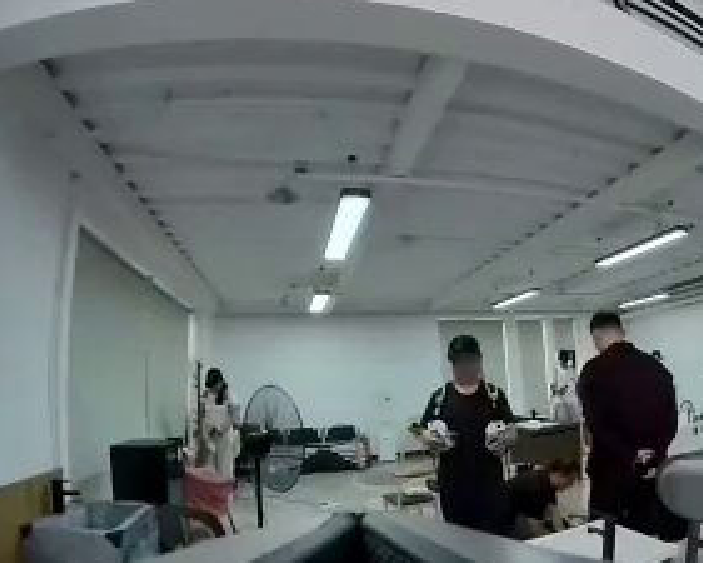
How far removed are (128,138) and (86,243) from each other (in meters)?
0.84

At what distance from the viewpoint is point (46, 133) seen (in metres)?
1.63

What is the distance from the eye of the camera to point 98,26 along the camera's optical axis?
3.571 feet

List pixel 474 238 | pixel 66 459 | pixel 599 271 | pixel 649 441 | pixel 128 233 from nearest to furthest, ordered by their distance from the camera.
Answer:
pixel 649 441 < pixel 66 459 < pixel 128 233 < pixel 474 238 < pixel 599 271

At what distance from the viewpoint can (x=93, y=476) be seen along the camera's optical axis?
83.80 inches

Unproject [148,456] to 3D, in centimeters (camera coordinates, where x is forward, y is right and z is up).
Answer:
(212.9, -134.6, -111.8)

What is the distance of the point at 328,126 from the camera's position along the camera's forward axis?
2.17 metres

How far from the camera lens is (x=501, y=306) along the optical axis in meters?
4.74

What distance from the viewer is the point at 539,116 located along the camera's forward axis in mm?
2079

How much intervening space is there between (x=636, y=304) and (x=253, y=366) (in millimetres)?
5217

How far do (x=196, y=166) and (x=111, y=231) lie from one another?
919mm

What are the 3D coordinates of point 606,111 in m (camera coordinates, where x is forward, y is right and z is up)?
(1.963, 1.511, 1.068)

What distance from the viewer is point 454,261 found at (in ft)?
14.40

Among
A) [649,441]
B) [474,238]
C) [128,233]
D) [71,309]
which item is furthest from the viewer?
[474,238]

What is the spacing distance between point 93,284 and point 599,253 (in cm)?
515.1

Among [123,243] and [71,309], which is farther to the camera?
[123,243]

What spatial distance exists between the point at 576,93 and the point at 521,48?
2.690 ft

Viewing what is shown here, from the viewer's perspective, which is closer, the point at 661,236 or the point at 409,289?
the point at 661,236

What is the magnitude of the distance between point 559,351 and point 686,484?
509.5 cm

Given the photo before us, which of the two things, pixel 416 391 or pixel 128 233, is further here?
pixel 416 391

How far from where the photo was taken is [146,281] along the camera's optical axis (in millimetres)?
3514

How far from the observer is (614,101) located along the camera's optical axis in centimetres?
187.4

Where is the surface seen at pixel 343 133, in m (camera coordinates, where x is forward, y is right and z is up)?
(2.246, -0.046, 0.896)
